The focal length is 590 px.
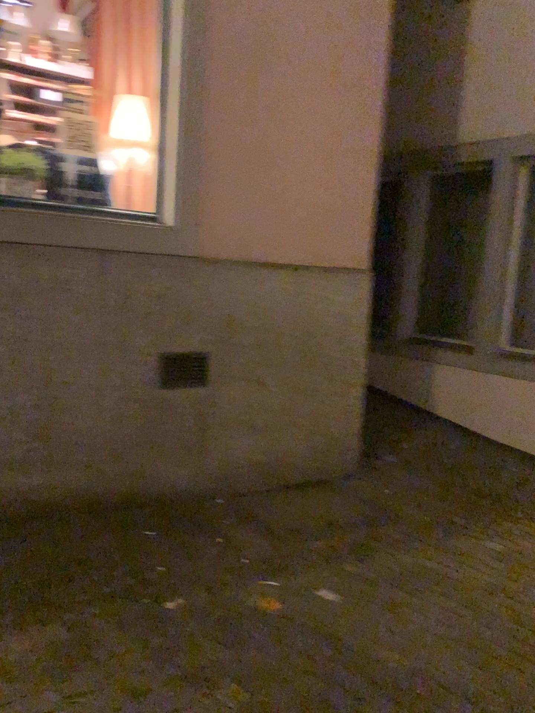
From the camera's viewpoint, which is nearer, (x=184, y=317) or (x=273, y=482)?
(x=184, y=317)

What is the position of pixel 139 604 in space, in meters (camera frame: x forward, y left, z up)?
(2.30, 0.49, -0.99)

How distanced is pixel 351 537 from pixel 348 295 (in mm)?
1490

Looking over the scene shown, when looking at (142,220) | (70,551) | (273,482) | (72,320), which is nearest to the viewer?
(70,551)

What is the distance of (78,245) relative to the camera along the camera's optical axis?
2908 mm

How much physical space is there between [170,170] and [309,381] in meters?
1.50

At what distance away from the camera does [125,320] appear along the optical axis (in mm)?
3059

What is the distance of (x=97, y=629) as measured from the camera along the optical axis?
2.11 meters

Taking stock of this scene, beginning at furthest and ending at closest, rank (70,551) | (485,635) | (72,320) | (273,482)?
(273,482)
(72,320)
(70,551)
(485,635)

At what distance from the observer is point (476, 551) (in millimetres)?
3174

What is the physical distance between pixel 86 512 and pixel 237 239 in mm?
1672

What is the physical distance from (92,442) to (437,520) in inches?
80.1

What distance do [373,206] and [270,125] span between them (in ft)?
2.89

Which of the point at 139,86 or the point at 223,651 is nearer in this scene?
the point at 223,651

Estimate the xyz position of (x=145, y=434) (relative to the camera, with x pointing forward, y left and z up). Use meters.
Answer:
(3.19, 0.65, -0.46)

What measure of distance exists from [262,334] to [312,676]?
191 centimetres

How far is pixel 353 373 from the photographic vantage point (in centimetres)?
389

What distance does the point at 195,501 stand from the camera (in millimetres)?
3357

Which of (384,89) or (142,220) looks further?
(384,89)

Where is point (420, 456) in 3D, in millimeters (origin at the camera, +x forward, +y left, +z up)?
(4520, -1176, -824)

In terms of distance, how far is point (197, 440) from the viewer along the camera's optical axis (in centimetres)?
336

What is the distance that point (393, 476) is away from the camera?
13.5 feet

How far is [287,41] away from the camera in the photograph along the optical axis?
334 cm
